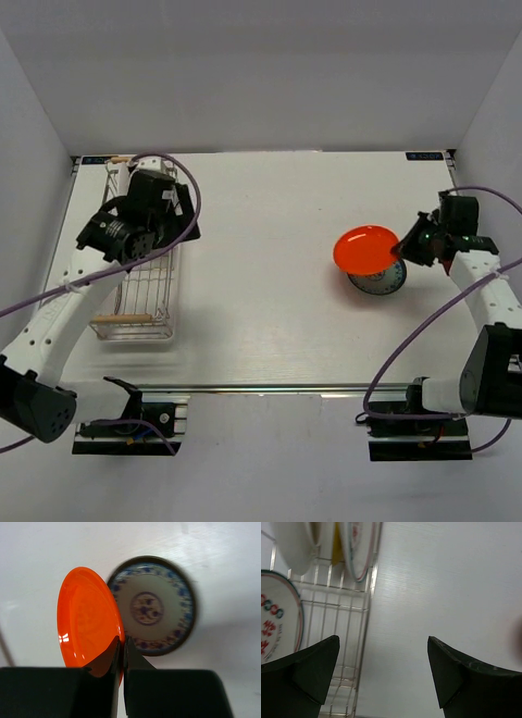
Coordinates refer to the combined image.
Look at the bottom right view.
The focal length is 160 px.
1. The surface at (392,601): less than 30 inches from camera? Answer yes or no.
Yes.
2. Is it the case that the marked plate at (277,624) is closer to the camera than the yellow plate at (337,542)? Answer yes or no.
No.
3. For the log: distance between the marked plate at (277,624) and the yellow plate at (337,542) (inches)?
About 7.1 inches.
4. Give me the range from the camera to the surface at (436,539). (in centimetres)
About 38.5 centimetres.
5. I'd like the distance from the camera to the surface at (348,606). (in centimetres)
About 36.1 centimetres.
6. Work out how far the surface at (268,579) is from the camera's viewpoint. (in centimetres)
About 23.1 centimetres.
